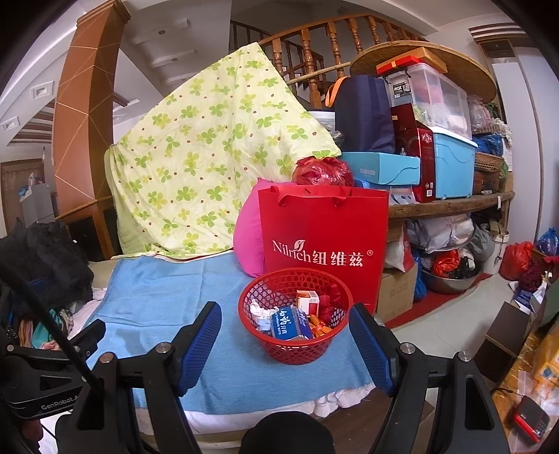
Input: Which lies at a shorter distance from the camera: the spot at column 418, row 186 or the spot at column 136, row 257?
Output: The spot at column 418, row 186.
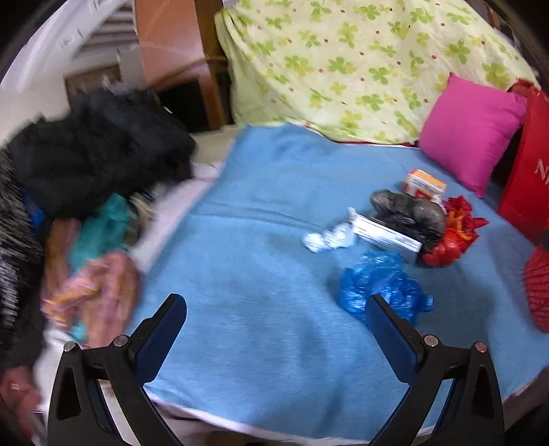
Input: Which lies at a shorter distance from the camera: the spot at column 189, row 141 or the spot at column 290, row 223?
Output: The spot at column 290, row 223.
